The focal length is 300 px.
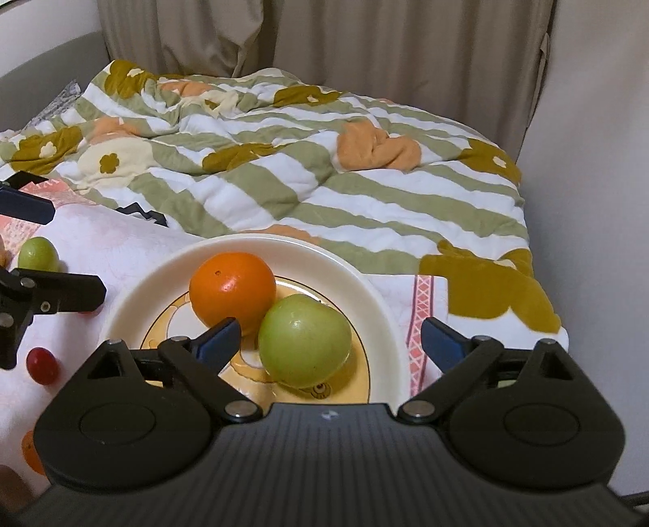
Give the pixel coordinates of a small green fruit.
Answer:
(38, 253)

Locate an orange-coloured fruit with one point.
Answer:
(30, 452)

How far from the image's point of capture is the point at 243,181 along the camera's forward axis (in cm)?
55.4

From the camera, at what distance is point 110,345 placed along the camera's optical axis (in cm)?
7.7

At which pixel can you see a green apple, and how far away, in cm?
(304, 339), 16.1 cm

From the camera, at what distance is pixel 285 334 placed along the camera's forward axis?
0.164m

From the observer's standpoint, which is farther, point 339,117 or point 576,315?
point 339,117

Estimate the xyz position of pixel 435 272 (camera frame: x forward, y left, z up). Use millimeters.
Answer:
(409, -148, -27)

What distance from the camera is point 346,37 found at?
3.285ft

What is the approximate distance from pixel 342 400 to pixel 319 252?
0.105 metres

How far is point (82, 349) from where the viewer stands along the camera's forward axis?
0.585 feet

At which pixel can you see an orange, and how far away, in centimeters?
(232,288), 17.7 centimeters

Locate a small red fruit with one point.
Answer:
[41, 365]

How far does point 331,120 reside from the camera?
32.89 inches

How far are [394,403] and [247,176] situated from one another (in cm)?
50.8

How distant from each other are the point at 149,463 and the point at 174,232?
1.024 ft

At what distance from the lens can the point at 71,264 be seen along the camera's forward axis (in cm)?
23.2

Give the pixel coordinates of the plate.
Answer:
[390, 319]

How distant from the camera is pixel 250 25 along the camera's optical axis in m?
0.909

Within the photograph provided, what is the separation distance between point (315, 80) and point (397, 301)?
123.4 centimetres

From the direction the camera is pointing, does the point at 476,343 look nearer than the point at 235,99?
Yes

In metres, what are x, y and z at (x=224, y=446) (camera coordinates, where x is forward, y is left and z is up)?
(0.045, 0.019, -0.036)

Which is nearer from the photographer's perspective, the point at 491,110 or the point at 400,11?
the point at 400,11
